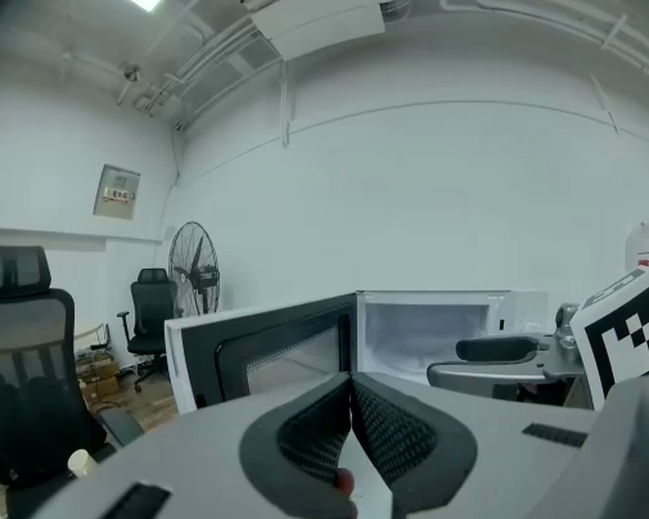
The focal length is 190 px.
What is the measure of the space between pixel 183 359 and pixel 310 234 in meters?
1.152

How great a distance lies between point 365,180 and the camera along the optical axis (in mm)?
1129

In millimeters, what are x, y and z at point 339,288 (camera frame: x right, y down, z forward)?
(91, 173, 1144)

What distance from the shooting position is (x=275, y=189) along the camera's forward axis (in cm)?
141.0

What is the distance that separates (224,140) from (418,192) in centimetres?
194.1

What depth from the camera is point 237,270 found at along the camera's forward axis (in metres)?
1.517

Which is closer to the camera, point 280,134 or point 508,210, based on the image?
point 508,210

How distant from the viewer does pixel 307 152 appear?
1324mm

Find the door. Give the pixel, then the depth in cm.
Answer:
(261,351), 20.4 cm

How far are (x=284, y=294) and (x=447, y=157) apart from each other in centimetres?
133.7

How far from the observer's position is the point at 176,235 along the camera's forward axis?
1355 mm

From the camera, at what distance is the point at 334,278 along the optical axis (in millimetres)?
1163

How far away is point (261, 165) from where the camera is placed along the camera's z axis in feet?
4.924

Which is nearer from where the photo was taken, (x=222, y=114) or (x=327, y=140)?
(x=327, y=140)

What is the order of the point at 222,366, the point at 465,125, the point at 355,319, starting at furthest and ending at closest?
the point at 465,125
the point at 355,319
the point at 222,366

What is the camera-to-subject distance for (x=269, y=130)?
1.512 m

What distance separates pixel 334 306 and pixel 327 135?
1342 millimetres

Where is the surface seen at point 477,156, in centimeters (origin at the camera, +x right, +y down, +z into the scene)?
(85.2, -62.1, 85.9)
